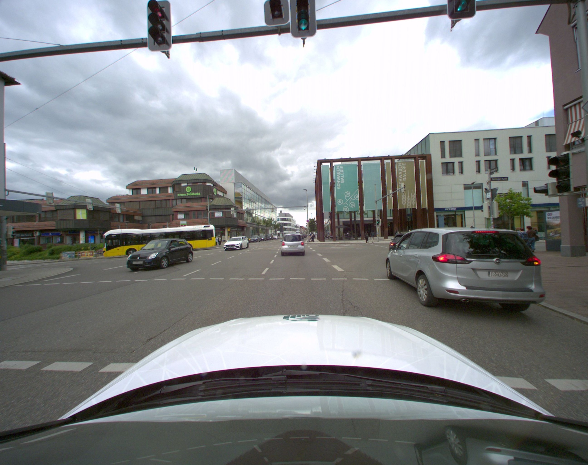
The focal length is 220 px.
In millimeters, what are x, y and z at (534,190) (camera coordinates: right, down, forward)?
(5564, -946, 5188)

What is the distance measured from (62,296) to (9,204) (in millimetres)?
10273

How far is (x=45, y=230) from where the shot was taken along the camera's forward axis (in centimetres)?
3774

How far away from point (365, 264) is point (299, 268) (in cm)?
341

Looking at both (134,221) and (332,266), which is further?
(134,221)

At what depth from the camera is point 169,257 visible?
444 inches

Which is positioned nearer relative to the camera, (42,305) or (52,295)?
(42,305)

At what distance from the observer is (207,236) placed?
29.6m

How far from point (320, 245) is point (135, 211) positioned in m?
45.2

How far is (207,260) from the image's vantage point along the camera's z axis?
13689 mm

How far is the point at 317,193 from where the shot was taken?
1593 inches

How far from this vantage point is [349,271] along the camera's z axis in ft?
28.3

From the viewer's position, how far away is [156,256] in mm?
10976

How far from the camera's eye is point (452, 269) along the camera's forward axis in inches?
159

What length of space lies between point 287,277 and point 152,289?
4.02m

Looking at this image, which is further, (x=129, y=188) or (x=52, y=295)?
(x=129, y=188)

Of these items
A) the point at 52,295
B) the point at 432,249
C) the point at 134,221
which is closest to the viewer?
the point at 432,249

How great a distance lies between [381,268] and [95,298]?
9346 mm

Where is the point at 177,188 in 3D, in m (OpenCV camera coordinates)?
(-27.49, -9.60, 50.20)

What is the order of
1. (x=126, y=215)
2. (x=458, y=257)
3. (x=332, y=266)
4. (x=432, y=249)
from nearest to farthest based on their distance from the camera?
1. (x=458, y=257)
2. (x=432, y=249)
3. (x=332, y=266)
4. (x=126, y=215)

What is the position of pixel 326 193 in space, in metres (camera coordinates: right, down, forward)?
(4.49, -5.87, 34.61)

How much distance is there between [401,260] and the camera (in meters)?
5.93

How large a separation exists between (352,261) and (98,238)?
48.8 metres
